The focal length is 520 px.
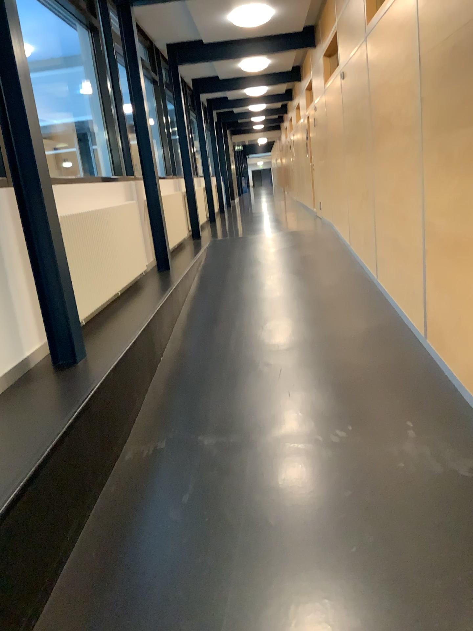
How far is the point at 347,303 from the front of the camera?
16.2 ft

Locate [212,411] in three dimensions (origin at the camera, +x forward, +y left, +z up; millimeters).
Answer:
(3340, 150, -657)

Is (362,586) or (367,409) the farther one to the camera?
(367,409)

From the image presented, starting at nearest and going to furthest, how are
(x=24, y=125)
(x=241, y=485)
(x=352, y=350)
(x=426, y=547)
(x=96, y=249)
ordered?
(x=426, y=547) < (x=241, y=485) < (x=24, y=125) < (x=352, y=350) < (x=96, y=249)

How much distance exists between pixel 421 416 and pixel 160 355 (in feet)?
6.58

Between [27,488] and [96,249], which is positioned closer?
[27,488]

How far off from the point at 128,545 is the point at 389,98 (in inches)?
142

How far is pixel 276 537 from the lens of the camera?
2.14m

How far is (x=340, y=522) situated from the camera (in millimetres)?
2186

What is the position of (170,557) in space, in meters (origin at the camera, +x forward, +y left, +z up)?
(2.10, 0.26, -1.00)

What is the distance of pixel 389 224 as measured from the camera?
4508mm

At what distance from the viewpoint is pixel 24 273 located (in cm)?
311

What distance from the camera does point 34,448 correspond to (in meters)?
2.10

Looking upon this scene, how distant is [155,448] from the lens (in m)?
2.99

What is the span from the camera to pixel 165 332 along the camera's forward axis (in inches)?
173

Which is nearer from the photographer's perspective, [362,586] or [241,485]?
[362,586]

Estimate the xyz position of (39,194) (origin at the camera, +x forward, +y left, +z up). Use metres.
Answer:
(2.90, 1.09, 0.63)

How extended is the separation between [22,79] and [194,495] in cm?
238

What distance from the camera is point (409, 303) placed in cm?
422

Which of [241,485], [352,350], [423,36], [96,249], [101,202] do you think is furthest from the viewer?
[101,202]

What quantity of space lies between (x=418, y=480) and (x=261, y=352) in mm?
1873

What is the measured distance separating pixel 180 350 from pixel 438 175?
2.36 meters

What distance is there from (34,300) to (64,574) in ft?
5.33
